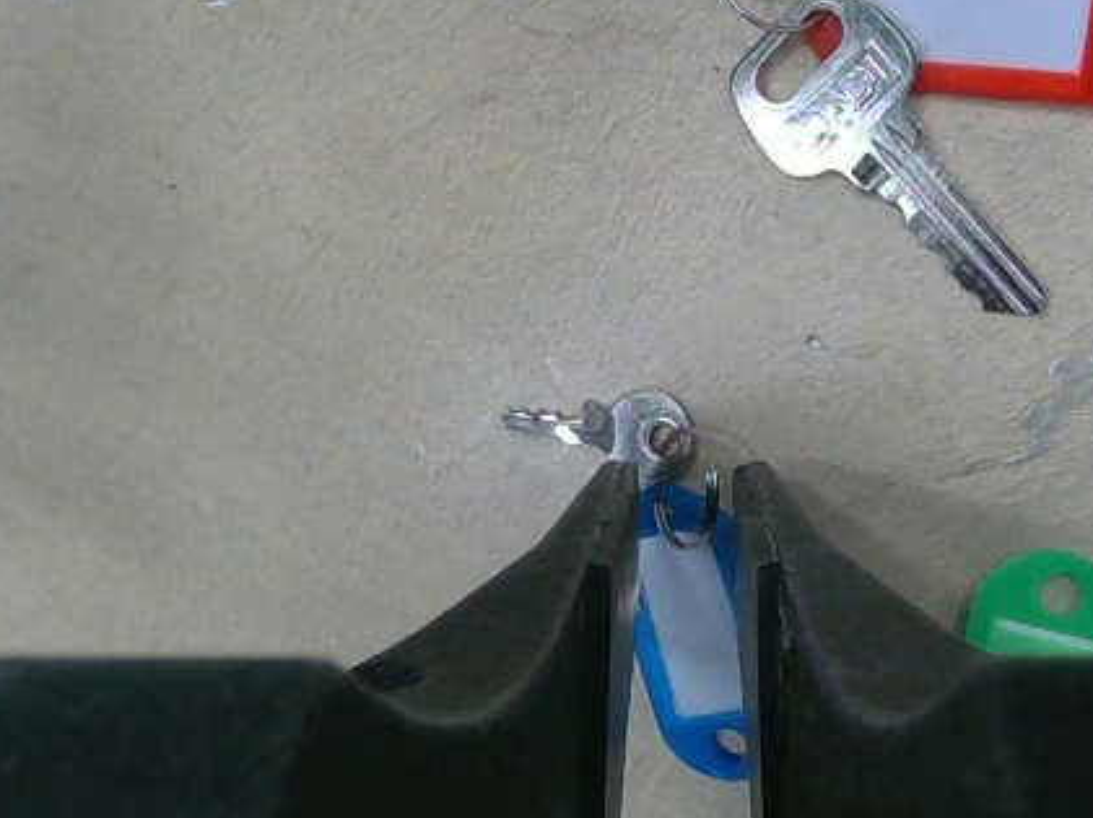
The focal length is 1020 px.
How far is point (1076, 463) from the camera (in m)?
0.139
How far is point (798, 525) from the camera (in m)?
0.115
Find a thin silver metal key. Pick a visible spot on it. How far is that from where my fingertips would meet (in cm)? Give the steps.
Where the fingertips would meet: pixel (684, 483), depth ≈ 15.0 cm
Thin silver metal key: pixel (850, 125), depth ≈ 14.0 cm
Ahead = object depth - fingertip depth = 14.0 - 15.0 = -1.0 cm
Right of the fingertips ≈ 2.3 cm
Down from the fingertips ≈ -5.0 cm
Distance = sqrt(ahead^2 + right^2 + down^2) = sqrt((-1.0)^2 + 2.3^2 + (-5.0)^2) = 5.6 cm
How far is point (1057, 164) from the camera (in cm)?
13.4
